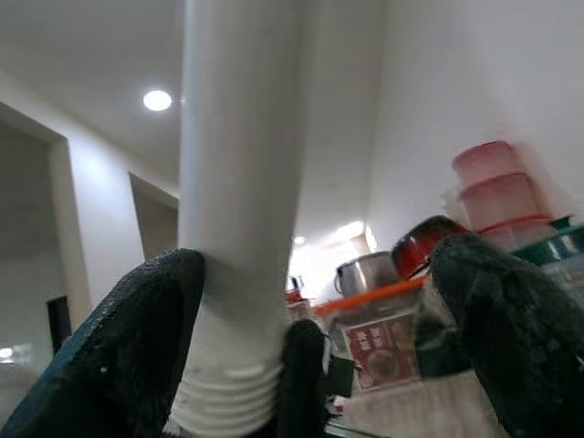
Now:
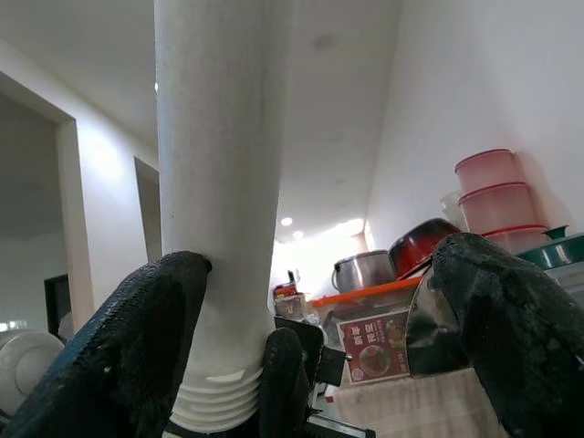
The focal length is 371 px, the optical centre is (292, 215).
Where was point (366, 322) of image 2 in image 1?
[372, 326]
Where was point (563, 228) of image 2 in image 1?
[567, 218]
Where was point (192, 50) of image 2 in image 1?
moved
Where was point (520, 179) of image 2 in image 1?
[519, 170]
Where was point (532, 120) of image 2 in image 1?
[528, 110]
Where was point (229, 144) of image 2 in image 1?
moved
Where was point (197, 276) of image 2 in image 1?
on the gripper
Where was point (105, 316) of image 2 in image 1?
on the gripper
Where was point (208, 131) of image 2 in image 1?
moved
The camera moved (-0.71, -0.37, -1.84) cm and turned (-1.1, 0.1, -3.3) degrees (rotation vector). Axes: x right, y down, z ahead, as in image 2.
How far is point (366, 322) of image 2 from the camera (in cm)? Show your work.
In image 1: (372, 326)
Lens distortion: small
With the camera's turn undone = (372, 326) rotated by (1.1, -0.1, 3.3) degrees = (365, 323)
Parallax in x = 365 − 366 = -1 px, too small to triangulate
Depth by eye ≈ 93.6 cm
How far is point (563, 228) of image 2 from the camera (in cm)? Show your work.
In image 1: (567, 218)
Lens distortion: small
With the camera's turn undone = (567, 218) rotated by (1.1, -0.1, 3.3) degrees = (565, 227)
Parallax in x = 565 − 563 = 2 px, too small to triangulate
Depth by eye ≈ 83.7 cm
